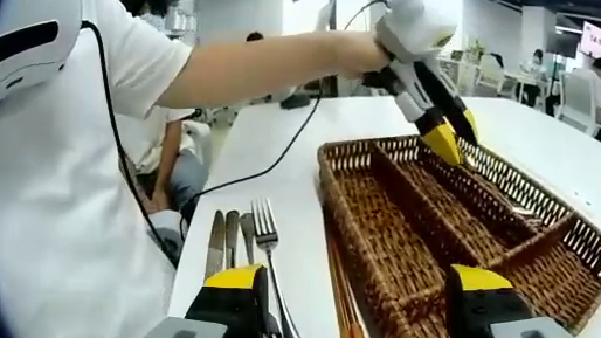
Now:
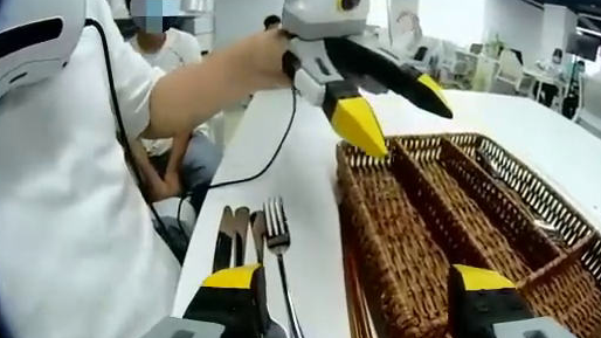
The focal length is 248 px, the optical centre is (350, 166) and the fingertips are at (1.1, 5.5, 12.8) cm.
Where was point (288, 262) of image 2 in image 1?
[275, 256]
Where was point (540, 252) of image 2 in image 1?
[519, 234]
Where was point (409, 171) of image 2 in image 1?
[388, 170]
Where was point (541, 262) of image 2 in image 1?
[519, 242]
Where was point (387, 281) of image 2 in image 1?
[370, 270]
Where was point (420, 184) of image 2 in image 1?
[399, 181]
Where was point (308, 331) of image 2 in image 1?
[296, 317]
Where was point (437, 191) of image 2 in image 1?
[416, 187]
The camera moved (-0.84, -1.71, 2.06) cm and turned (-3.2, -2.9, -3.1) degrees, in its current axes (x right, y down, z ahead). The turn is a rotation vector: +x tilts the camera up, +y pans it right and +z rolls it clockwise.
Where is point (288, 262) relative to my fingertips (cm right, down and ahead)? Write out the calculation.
Same point in image 1: (275, 256)
Lens distortion: small
Without the rotation = (275, 256) rotated by (3.2, 2.9, 3.1) degrees = (285, 236)
Disparity in y = 236 - 262 = -26 px
Pixels from centre = 236 - 166 = 70 px
Depth = (focal length × move down - pixels from centre × move ahead) / disparity = (248 × (-1.71) - 70 × 2.06) / (-26) = (-424.08 - 144.2) / (-26) = -568.28 / (-26) = 21.9 cm
Right of the camera ≈ -5.9 cm
Down from the camera ≈ 9.2 cm
Offset = (right, down, depth) - fingertips = (-5.9, 9.2, 21.9) - (1.1, 5.5, 12.8) = (-7.0, 3.7, 9.1) cm
Between the fingers? no
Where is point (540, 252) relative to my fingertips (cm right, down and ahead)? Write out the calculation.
Same point in image 1: (519, 234)
Lens distortion: too large to triangulate
Estimated depth ≈ 18.2 cm
Right of the camera ≈ 19.0 cm
Down from the camera ≈ 8.6 cm
Offset = (right, down, depth) - fingertips = (19.0, 8.6, 18.2) - (1.1, 5.5, 12.8) = (17.9, 3.1, 5.4) cm
Between the fingers? no
